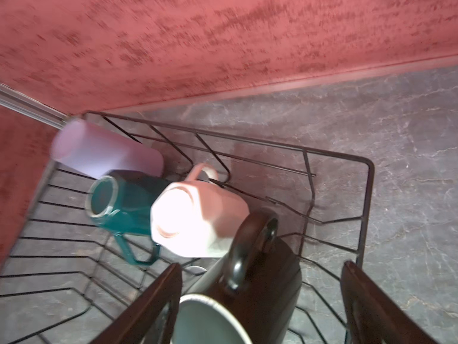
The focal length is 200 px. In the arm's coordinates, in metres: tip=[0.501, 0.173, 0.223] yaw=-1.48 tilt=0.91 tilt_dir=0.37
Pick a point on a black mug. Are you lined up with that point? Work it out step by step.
Black mug: pixel (260, 283)
Spot straight below the gripper: (295, 262)
Gap right in the image ≈ -0.019 m
Gap up in the image ≈ -0.011 m
Image right, in the arm's axes = (cos(yaw), sin(yaw)) = (cos(-1.48), sin(-1.48)) = (0.091, -0.996)
Image up, in the arm's axes = (-sin(yaw), cos(yaw)) = (0.996, 0.091)
Move = gap right × image right + gap up × image up = -0.019 × (0.091, -0.996) + (-0.011) × (0.996, 0.091) = (-0.013, 0.018) m
Target = tip + move = (0.501, 0.173) + (-0.013, 0.018) = (0.488, 0.191) m
Length of the move = √((-0.013)² + 0.018²) = 0.022 m
Lined up (within 0.02 m)? 0.022 ≥ 0.02, so no
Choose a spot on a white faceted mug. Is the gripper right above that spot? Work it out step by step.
White faceted mug: pixel (192, 222)
Spot straight below the gripper: (295, 262)
Gap right in the image ≈ -0.085 m
Gap up in the image ≈ 0.034 m
Image right, in the arm's axes = (cos(yaw), sin(yaw)) = (cos(-1.48), sin(-1.48)) = (0.091, -0.996)
Image up, in the arm's axes = (-sin(yaw), cos(yaw)) = (0.996, 0.091)
Move = gap right × image right + gap up × image up = -0.085 × (0.091, -0.996) + 0.034 × (0.996, 0.091) = (0.026, 0.088) m
Target = tip + move = (0.501, 0.173) + (0.026, 0.088) = (0.527, 0.261) m
Length of the move = √(0.026² + 0.088²) = 0.092 m
Lined up (within 0.02 m)? 0.092 ≥ 0.02, so no
